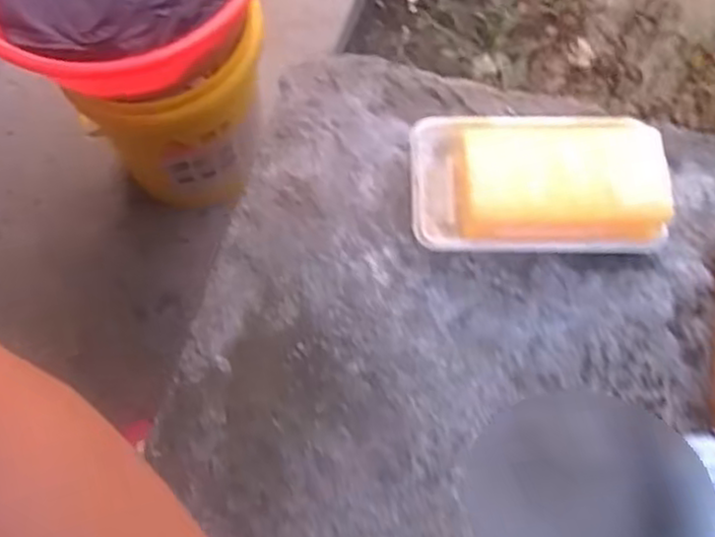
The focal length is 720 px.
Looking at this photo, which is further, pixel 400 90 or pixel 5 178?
pixel 5 178

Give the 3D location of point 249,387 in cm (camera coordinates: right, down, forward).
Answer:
(-6.5, 7.1, 42.8)

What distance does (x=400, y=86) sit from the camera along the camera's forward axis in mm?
500

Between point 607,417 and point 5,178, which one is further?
point 5,178

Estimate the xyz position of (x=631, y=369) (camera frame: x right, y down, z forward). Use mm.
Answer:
(157, 59, 438)

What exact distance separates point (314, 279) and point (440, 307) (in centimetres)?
7.9

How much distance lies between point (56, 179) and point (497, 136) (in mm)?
1039

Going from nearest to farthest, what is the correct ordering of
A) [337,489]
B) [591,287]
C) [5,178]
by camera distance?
[337,489] → [591,287] → [5,178]

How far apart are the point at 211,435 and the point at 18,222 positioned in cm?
102.0

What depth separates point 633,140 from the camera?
1.458ft

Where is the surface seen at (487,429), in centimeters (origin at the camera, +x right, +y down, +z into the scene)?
(7.3, 9.3, 42.8)

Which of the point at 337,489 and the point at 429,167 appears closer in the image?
the point at 337,489

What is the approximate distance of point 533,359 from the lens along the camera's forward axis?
0.439 m

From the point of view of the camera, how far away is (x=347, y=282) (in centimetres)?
45.3

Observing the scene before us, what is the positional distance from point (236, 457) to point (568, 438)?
7.46 inches

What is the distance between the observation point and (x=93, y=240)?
1.245 metres

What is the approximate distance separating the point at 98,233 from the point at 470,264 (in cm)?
95.2

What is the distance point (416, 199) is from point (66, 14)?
66.3cm

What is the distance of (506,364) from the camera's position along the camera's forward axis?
1.438 feet

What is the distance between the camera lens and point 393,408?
42.8cm

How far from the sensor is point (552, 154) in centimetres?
45.5

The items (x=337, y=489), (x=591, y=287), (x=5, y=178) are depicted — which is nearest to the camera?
(x=337, y=489)

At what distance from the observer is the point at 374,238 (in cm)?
46.2
